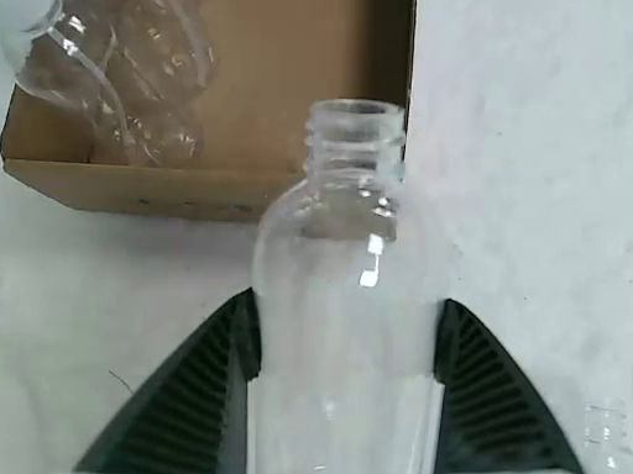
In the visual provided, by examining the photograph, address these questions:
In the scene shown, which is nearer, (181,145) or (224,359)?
(224,359)

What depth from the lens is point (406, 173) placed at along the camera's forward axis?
0.26 metres

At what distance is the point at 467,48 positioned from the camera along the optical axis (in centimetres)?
27.3

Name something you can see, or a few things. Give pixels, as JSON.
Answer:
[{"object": "clear bottle", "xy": [346, 245]}]

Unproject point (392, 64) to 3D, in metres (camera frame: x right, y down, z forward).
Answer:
(0.038, -0.085, 0.277)

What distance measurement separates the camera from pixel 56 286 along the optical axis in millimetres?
259

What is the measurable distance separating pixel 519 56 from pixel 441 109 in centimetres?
4.7

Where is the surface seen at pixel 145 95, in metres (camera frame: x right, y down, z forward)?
(-0.083, -0.069, 0.283)

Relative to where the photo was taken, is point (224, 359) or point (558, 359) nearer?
point (224, 359)

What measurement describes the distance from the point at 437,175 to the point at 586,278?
0.08 metres

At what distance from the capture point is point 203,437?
0.308 feet

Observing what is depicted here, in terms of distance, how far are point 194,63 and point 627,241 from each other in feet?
0.72

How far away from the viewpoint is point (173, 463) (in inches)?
3.44

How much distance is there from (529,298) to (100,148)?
0.21m

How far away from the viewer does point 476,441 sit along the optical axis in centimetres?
9.1

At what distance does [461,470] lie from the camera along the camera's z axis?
0.09 meters

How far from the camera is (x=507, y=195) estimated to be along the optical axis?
24.9 centimetres
